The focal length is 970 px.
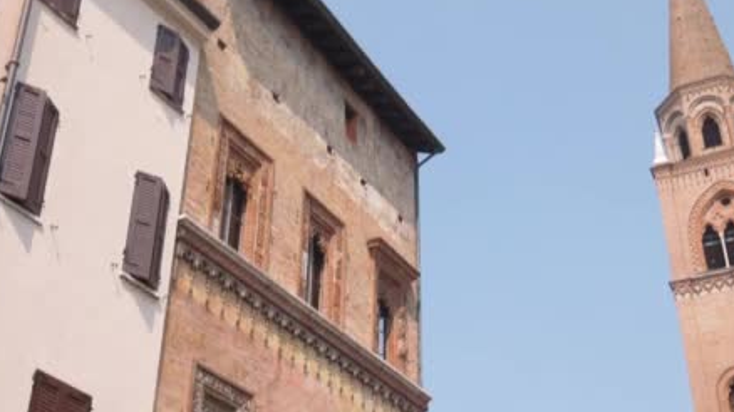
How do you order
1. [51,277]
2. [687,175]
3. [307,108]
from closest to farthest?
[51,277]
[307,108]
[687,175]

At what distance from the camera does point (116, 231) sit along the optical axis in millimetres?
11053

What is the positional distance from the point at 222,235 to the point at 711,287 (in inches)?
1143

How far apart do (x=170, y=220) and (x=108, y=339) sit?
2.05m

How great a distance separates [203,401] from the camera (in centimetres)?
1189

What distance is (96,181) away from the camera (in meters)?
11.0

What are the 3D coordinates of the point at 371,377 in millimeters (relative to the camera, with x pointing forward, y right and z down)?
(15759, 69, 2793)

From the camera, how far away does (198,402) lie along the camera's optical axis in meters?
11.7

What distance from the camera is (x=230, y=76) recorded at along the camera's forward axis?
1439 centimetres

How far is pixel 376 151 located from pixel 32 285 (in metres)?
9.78

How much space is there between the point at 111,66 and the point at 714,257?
107 ft

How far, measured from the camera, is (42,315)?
964 cm

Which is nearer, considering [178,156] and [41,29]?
[41,29]

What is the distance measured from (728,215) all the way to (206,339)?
32375mm

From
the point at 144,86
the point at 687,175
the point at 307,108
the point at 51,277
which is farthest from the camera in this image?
the point at 687,175

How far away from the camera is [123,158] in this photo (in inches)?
454

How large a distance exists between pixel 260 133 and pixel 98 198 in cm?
419

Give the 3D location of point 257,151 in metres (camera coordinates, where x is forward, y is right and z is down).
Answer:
(14.46, -1.62, -0.81)

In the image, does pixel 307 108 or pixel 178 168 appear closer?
pixel 178 168

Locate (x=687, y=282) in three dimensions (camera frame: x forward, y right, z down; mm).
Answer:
(38156, 12783, 3037)

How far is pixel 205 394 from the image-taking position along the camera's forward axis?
39.2 feet

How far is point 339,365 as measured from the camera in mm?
14978

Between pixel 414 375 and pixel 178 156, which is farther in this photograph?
pixel 414 375
